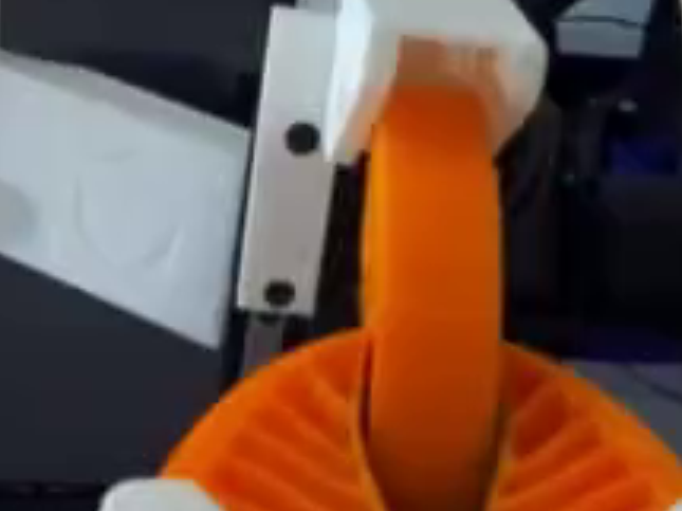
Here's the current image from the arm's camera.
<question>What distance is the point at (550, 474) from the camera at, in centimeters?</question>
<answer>Estimated at 13.7 centimeters.</answer>
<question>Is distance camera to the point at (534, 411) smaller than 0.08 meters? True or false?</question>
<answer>False.</answer>
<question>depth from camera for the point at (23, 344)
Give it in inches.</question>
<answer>Its depth is about 80.3 inches.</answer>
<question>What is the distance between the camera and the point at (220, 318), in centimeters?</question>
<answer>The point at (220, 318) sits about 31.6 centimeters away.</answer>
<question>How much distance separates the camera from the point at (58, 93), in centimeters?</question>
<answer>The camera is 32.0 centimeters from the point at (58, 93).</answer>
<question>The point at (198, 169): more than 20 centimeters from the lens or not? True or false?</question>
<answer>True.</answer>
